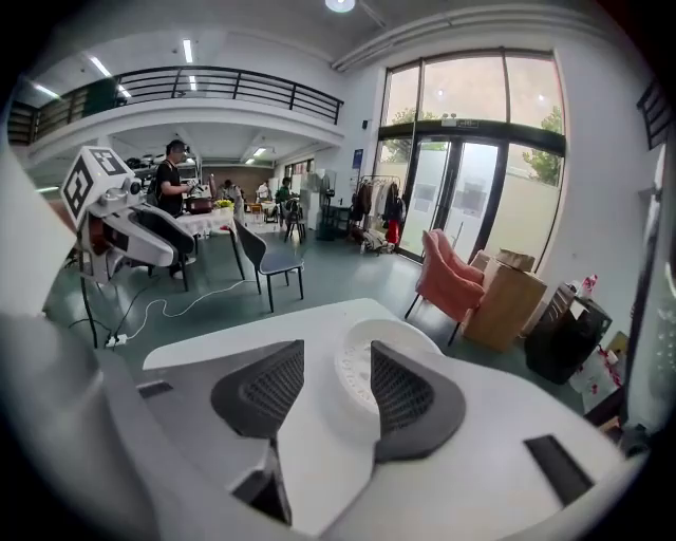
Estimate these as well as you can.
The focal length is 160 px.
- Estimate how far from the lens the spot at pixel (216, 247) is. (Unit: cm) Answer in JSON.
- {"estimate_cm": 246.7}
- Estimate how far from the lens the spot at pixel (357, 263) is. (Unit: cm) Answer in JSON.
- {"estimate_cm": 257.2}
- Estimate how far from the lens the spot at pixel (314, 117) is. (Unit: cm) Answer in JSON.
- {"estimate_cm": 278.6}
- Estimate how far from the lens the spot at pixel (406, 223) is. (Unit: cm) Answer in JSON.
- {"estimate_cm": 301.7}
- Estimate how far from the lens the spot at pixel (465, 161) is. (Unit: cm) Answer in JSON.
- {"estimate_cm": 189.8}
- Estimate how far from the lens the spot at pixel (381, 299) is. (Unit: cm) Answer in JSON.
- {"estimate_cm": 176.5}
